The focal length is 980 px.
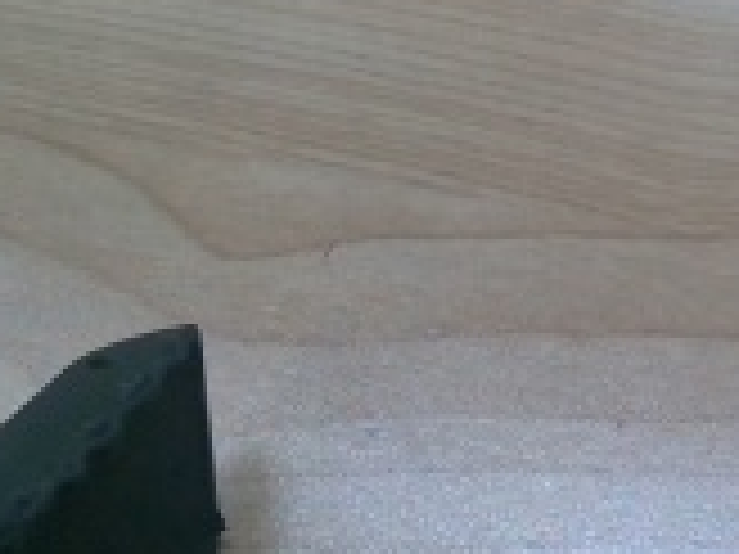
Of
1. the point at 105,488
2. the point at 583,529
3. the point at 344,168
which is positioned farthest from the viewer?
the point at 344,168

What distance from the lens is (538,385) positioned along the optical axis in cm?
11.0

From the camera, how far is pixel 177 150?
133 mm

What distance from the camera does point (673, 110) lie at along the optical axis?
0.420 ft

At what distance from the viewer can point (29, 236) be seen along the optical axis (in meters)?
0.129

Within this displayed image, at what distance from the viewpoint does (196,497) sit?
89 millimetres

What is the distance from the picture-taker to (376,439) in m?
0.109

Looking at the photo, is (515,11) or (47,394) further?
(515,11)

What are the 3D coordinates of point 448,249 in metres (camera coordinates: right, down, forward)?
(0.010, -0.003, 0.121)

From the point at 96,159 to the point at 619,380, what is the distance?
0.073 m

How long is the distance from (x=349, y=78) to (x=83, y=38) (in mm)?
39

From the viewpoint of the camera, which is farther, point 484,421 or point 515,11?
point 515,11

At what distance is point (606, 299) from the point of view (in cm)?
11.5

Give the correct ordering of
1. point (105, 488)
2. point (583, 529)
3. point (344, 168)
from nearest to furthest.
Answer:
1. point (105, 488)
2. point (583, 529)
3. point (344, 168)

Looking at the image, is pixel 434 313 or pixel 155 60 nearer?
pixel 434 313

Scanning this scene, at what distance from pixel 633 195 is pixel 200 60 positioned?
0.063 meters

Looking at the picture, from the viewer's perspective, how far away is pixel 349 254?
0.122m

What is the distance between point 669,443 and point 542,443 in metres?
0.014

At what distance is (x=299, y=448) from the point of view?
0.110m

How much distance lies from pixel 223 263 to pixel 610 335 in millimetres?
48

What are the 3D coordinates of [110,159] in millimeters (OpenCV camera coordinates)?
(-33, -15, 134)

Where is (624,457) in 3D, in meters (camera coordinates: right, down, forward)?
(0.028, 0.020, 0.104)
